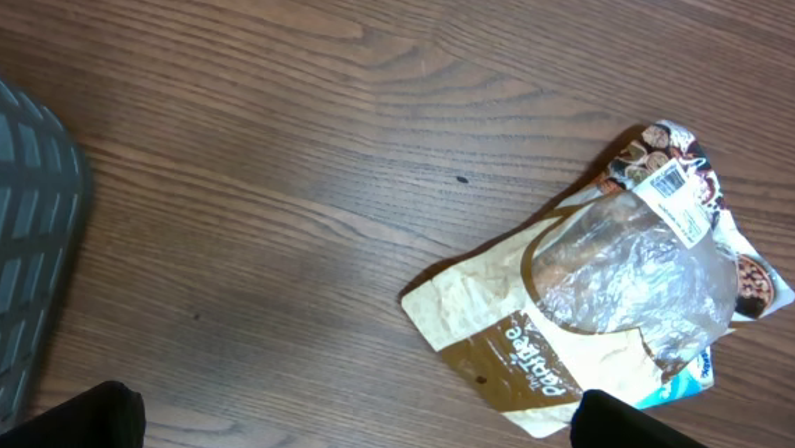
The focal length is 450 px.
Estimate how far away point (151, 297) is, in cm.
30.3
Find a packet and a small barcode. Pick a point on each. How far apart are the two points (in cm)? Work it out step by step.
Packet: at (596, 303), depth ≈ 28.0 cm
Small barcode: at (667, 183), depth ≈ 28.7 cm
Offset across the image ≈ 9.1 cm
Depth offset = 28.7 - 28.0 = 0.7 cm
Distance = √(offset across the image² + depth offset²) = √(9.1² + 0.7²) = 9.1 cm
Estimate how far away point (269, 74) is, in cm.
29.9
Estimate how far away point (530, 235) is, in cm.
31.1
